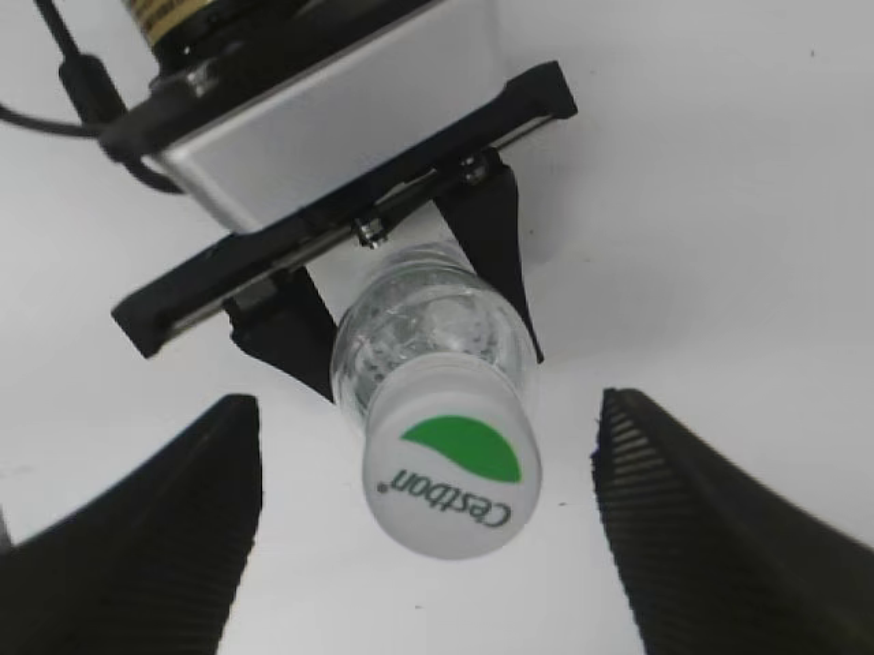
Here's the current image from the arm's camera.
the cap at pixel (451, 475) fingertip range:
14 millimeters.
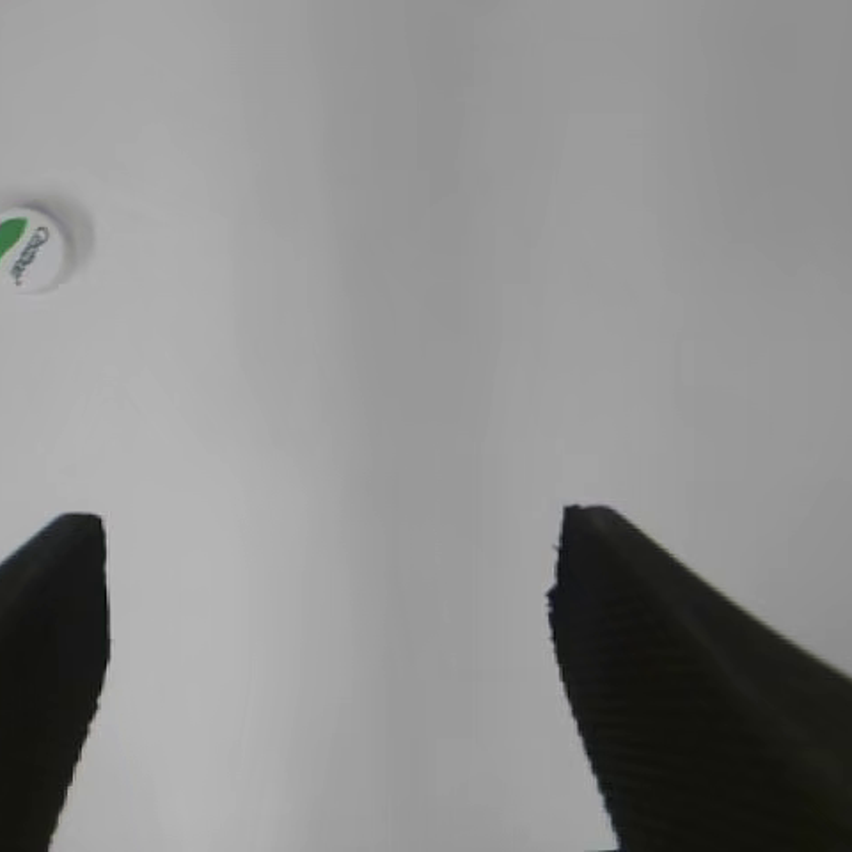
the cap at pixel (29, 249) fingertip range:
234 millimeters.
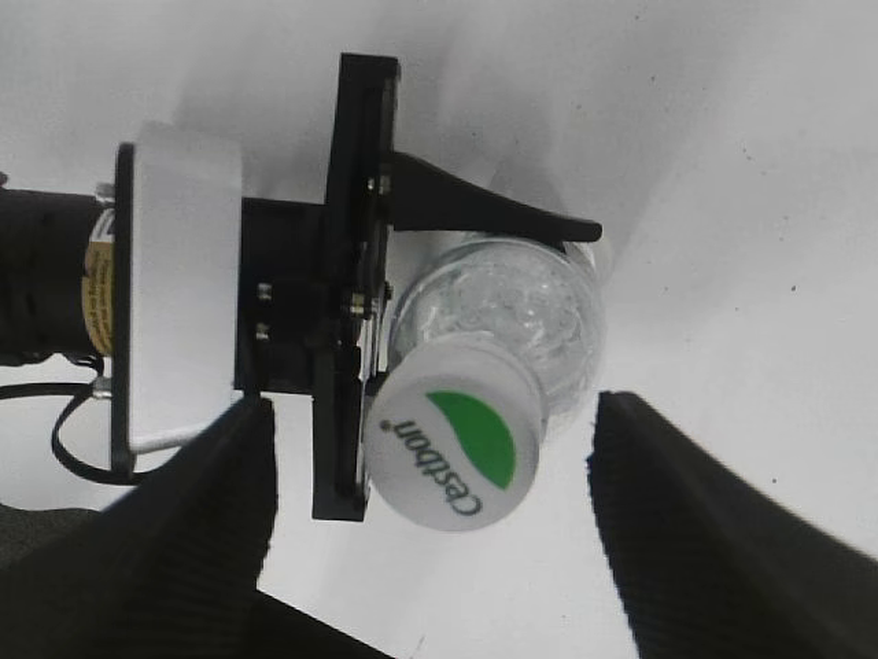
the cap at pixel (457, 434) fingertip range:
15 millimeters.
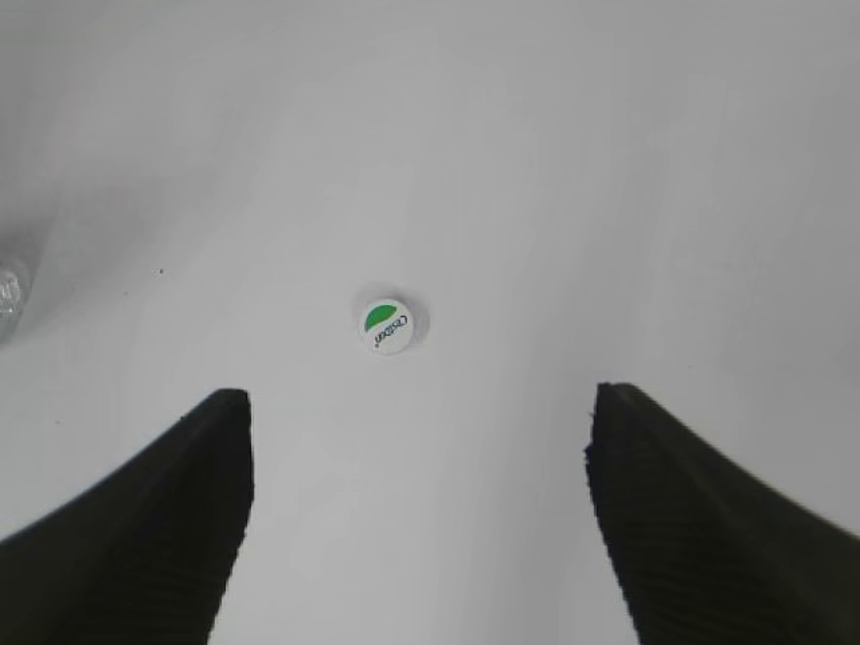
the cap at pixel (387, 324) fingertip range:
229 millimeters.
